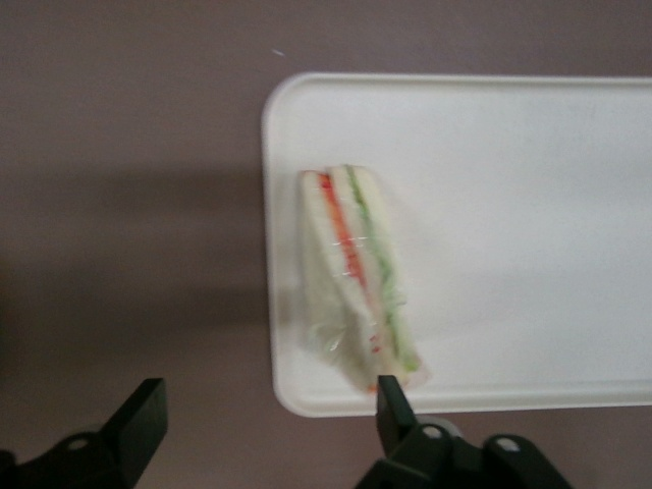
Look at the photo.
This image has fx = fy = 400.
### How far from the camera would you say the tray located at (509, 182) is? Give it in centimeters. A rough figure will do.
29 cm

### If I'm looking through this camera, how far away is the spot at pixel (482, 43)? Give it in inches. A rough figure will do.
10 in

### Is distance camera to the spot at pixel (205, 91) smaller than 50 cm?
yep

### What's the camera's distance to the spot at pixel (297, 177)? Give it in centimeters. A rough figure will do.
29 cm

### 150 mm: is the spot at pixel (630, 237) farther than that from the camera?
yep

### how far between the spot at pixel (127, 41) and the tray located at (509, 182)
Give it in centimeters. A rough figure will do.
28 cm

